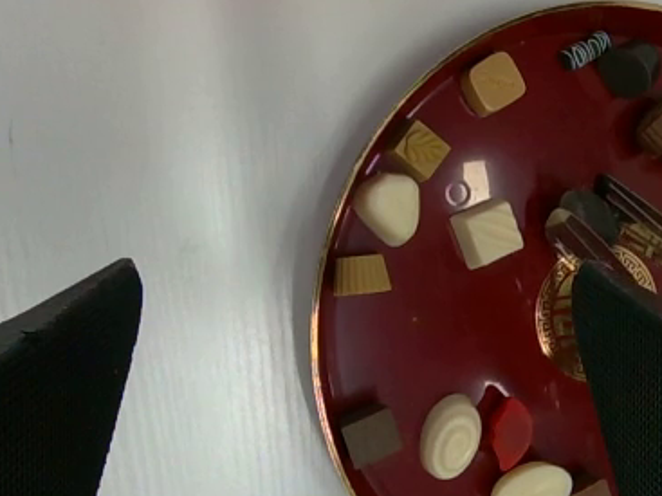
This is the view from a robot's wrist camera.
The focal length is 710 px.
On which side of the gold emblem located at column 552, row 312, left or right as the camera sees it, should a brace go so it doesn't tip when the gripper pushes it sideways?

right

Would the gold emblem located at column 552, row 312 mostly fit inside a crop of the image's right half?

yes

